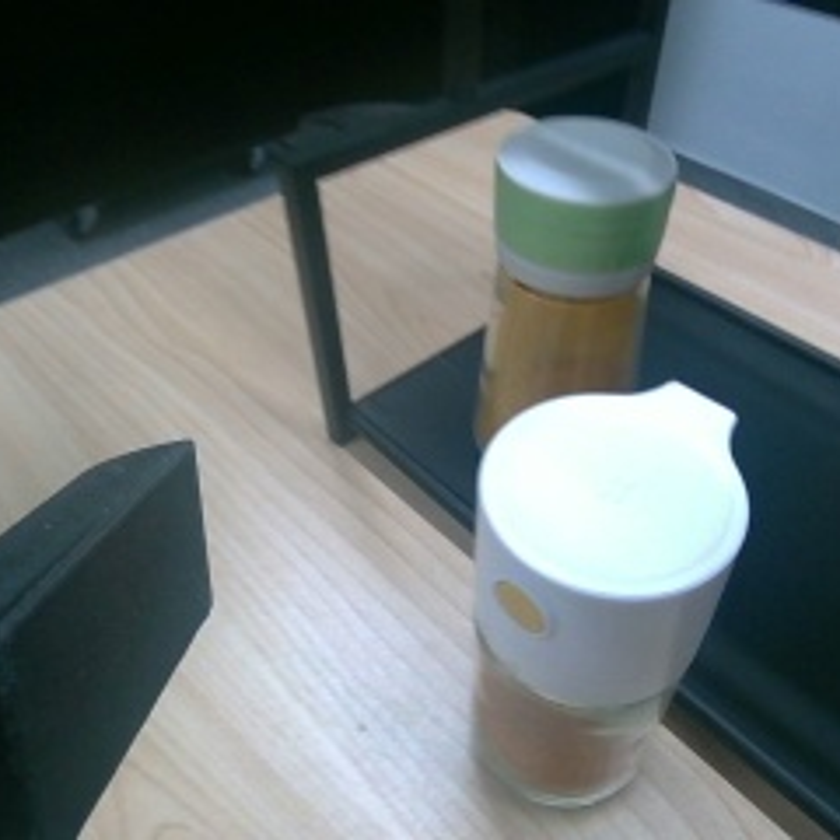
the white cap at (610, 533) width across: 6.1 centimeters.
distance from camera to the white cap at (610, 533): 17.5 centimeters.
